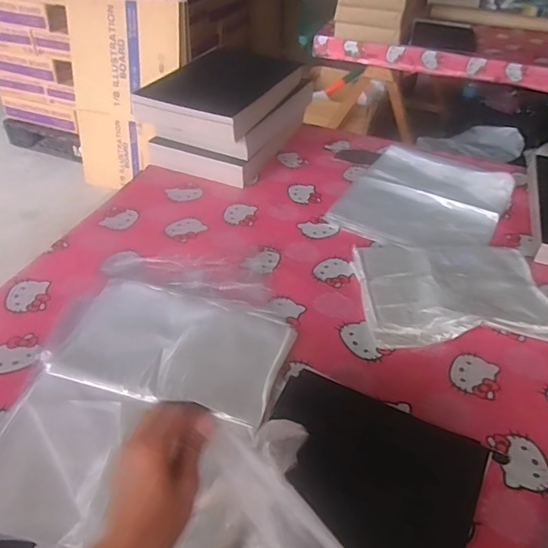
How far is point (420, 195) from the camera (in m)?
1.113
